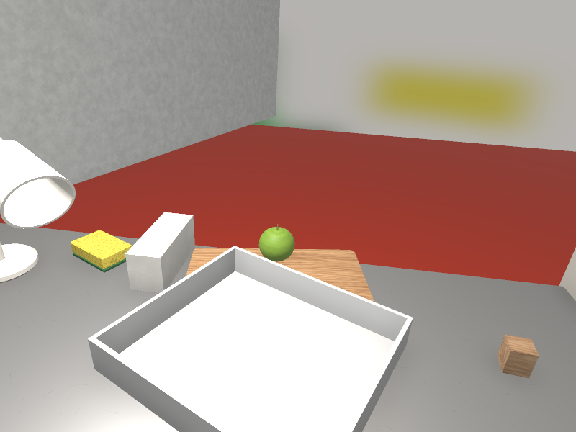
which nearer the sponge @ (101, 250) or the bin @ (254, 351) ... bin
estimated depth of pixel (19, 257) (cm) ... 68.8
pixel (509, 333) depth value (cm) ... 60.7
